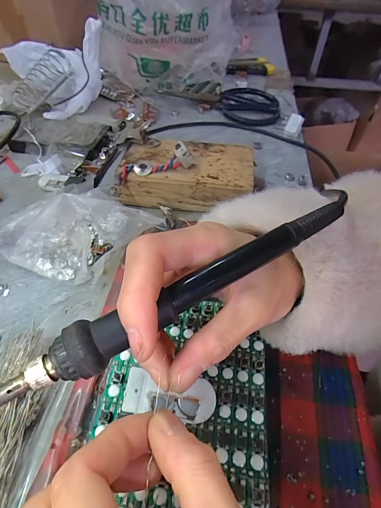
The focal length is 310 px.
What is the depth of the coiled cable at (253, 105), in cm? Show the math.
Opposite edges: (219, 105), (280, 108)
Actual size ≈ 10.1 cm
Size in the image = √((280 - 219)² + (108 - 105)²) = 61 px
Depth = focal length × actual size / size in the image = 310 × 10.1 / 61 = 51.3 cm
